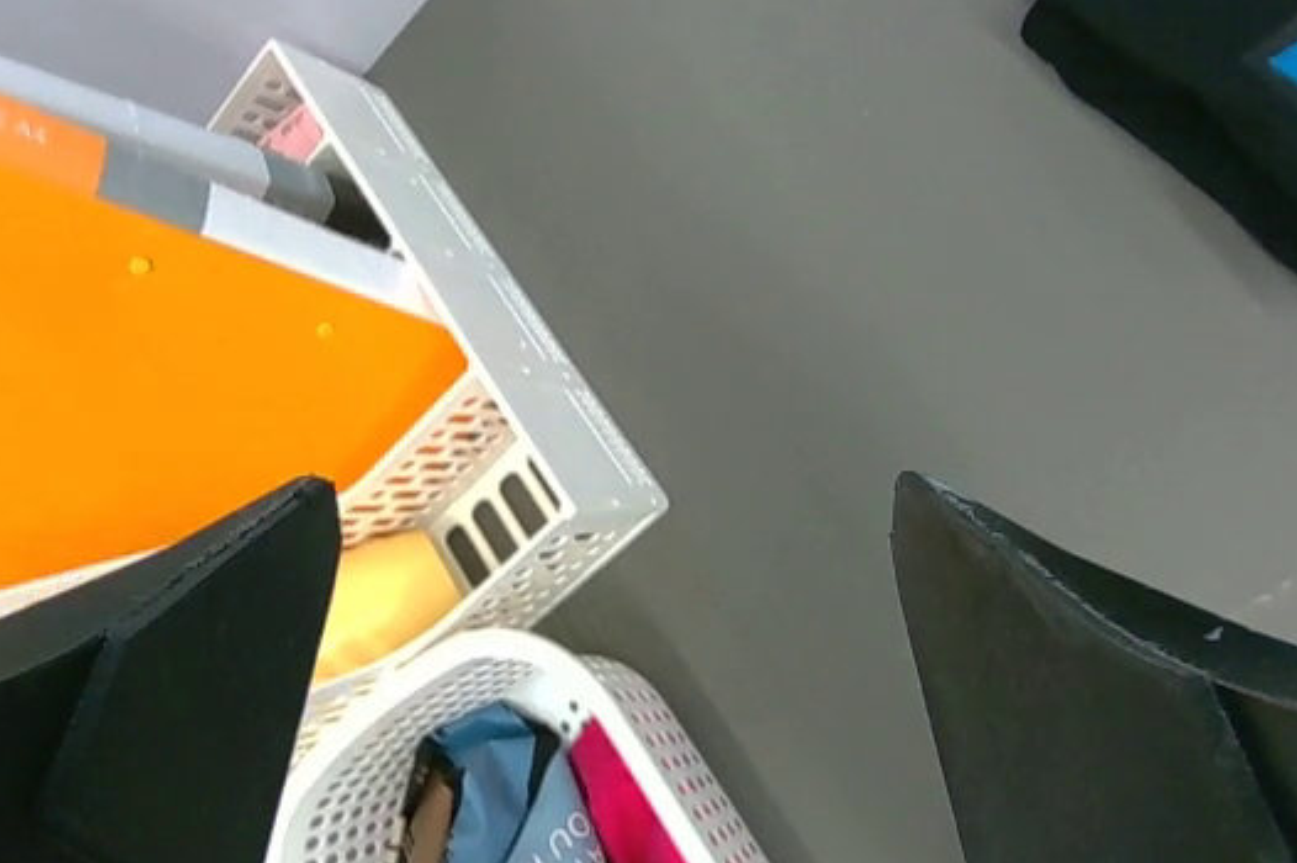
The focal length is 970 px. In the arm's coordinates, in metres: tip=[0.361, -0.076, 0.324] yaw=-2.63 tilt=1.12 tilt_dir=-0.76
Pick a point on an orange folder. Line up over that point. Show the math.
Orange folder: at (53, 378)
Where the gripper would land: (990, 522)
Error right in the image ~ -0.313 m
Error up in the image ~ 0.057 m
Image right, in the arm's axes = (cos(yaw), sin(yaw)) = (cos(-2.63), sin(-2.63)) = (-0.872, -0.490)
Image up, in the arm's axes = (-sin(yaw), cos(yaw)) = (0.490, -0.872)
Move = error right * image right + error up * image up = -0.313 * (-0.872, -0.490) + 0.057 * (0.490, -0.872) = (0.301, 0.104) m
Target = tip + move = (0.361, -0.076) + (0.301, 0.104) = (0.662, 0.028) m
Distance to move = sqrt(0.301**2 + 0.104**2) = 0.318 m
Already lined up (within 0.02 m)? 0.318 >= 0.02, so no
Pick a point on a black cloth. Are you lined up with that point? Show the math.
Black cloth: at (1209, 3)
Where the gripper would land: (990, 522)
Error right in the image ~ 0.096 m
Error up in the image ~ 0.187 m
Image right, in the arm's axes = (cos(yaw), sin(yaw)) = (cos(-2.63), sin(-2.63)) = (-0.872, -0.490)
Image up, in the arm's axes = (-sin(yaw), cos(yaw)) = (0.490, -0.872)
Move = error right * image right + error up * image up = 0.096 * (-0.872, -0.490) + 0.187 * (0.490, -0.872) = (0.008, -0.210) m
Target = tip + move = (0.361, -0.076) + (0.008, -0.210) = (0.369, -0.286) m
Distance to move = sqrt(0.008**2 + (-0.210)**2) = 0.210 m
Lined up (within 0.02 m)? 0.210 >= 0.02, so no
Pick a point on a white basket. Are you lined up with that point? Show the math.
White basket: at (336, 829)
Where the gripper would land: (990, 522)
Error right in the image ~ -0.317 m
Error up in the image ~ -0.156 m
Image right, in the arm's axes = (cos(yaw), sin(yaw)) = (cos(-2.63), sin(-2.63)) = (-0.872, -0.490)
Image up, in the arm's axes = (-sin(yaw), cos(yaw)) = (0.490, -0.872)
Move = error right * image right + error up * image up = -0.317 * (-0.872, -0.490) + (-0.156) * (0.490, -0.872) = (0.200, 0.291) m
Target = tip + move = (0.361, -0.076) + (0.200, 0.291) = (0.561, 0.215) m
Distance to move = sqrt(0.200**2 + 0.291**2) = 0.353 m
Lined up (within 0.02 m)? 0.353 >= 0.02, so no
